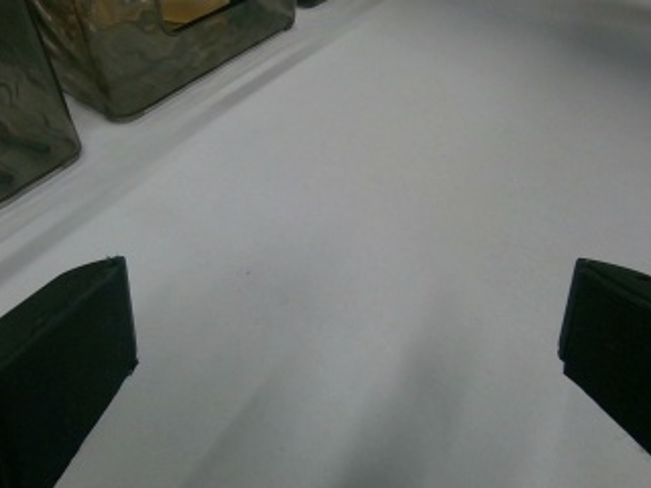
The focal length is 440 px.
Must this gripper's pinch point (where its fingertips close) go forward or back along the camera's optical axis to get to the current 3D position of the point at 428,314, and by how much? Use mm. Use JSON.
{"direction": "forward", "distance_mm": 46}

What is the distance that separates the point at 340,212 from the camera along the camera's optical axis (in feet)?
0.615

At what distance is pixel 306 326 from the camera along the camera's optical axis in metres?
0.151

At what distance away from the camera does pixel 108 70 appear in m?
0.189

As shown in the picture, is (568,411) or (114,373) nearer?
(114,373)

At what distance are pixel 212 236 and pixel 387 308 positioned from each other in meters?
0.072

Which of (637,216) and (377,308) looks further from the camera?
(637,216)

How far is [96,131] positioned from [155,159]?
0.118 feet

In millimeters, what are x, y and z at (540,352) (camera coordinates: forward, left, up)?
(155, -74, -38)

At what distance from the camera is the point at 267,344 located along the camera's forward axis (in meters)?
0.145

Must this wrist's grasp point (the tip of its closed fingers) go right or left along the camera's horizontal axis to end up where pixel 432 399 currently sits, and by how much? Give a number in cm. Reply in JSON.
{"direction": "right", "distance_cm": 2.9}

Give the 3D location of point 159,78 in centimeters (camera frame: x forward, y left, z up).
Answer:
(21.2, 8.1, 8.1)

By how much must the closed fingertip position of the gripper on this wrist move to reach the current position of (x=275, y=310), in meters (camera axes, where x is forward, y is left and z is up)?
(0.040, 0.022, -0.016)

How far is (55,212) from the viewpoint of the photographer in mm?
170

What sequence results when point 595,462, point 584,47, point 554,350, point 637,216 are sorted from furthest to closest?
1. point 584,47
2. point 637,216
3. point 554,350
4. point 595,462

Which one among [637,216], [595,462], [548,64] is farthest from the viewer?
[548,64]

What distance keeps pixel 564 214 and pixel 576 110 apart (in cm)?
9.6

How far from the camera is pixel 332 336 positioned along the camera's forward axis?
15.0 cm

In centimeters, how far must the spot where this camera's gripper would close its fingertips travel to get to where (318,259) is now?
5.7

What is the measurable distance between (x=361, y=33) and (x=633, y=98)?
0.576 feet

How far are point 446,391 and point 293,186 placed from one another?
104mm

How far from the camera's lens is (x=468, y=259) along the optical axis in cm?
17.9

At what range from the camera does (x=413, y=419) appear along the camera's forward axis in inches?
5.32

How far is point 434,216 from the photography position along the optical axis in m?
0.192

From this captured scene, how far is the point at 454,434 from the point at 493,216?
10.0 centimetres

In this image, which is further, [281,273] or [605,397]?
[281,273]

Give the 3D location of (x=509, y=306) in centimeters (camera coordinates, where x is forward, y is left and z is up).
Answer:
(16.6, -6.8, -2.3)
